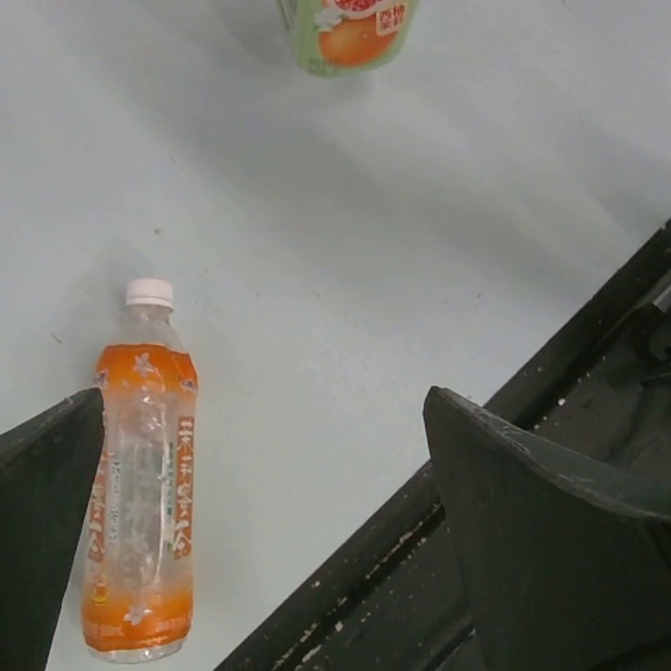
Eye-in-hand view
(1) In the camera image, if the gripper moves a little to the right, is it moving toward or away from the white cap at column 143, row 292?
Solution: Away from.
(2) Should the camera pan left to bring the orange bottle at column 136, row 586 to the centre of the shot?
Solution: Yes.
